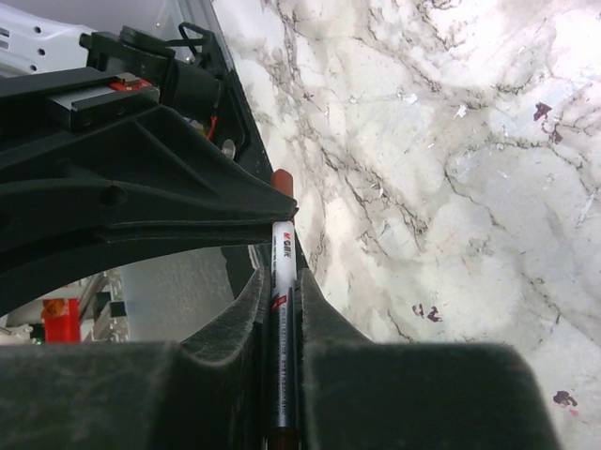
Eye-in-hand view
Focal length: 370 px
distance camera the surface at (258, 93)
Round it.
About 40 centimetres.
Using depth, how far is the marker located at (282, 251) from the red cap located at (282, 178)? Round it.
About 6 centimetres.
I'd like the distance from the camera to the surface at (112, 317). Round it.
About 71 centimetres.
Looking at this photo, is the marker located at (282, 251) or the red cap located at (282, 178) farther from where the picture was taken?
The red cap.
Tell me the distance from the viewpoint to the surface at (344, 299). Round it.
About 30 centimetres.
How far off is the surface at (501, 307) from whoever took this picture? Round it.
About 21 centimetres.
